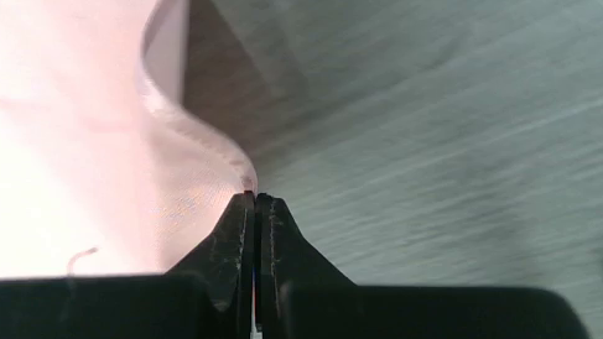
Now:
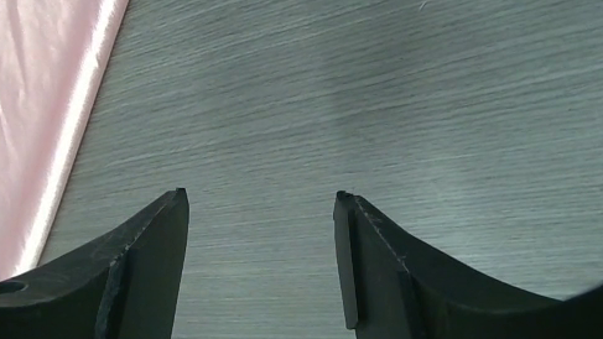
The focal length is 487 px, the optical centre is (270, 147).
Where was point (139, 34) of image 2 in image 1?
out of view
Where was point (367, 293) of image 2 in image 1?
on the gripper
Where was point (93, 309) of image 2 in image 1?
on the gripper
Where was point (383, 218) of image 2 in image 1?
on the gripper
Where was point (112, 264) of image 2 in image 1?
on the gripper
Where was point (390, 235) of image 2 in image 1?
on the gripper
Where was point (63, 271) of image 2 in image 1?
on the gripper
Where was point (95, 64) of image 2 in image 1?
out of view
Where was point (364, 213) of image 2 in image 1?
on the gripper
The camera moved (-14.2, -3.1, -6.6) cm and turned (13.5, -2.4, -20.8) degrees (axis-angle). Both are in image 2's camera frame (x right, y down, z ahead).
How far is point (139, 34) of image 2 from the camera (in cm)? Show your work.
Same point in image 1: out of view, so can't triangulate
Depth ~ 30.1 cm
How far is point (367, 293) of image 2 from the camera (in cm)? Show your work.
Same point in image 1: it moves with the camera, so can't triangulate
Depth ~ 11.4 cm
